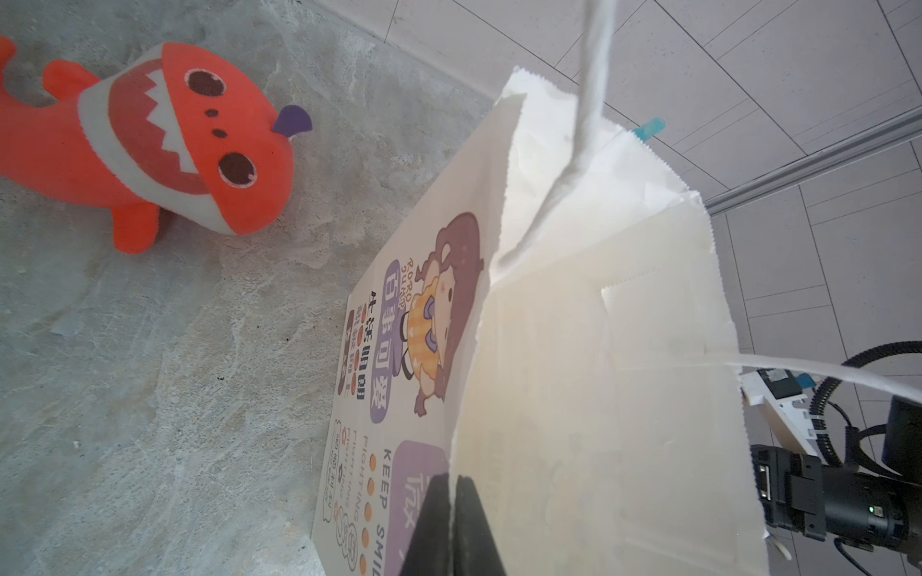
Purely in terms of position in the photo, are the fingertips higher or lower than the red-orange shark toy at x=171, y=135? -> lower
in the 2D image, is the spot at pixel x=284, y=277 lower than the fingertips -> no
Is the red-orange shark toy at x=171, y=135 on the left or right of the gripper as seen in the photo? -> left
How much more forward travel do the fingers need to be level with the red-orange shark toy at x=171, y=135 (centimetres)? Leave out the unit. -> 17.4
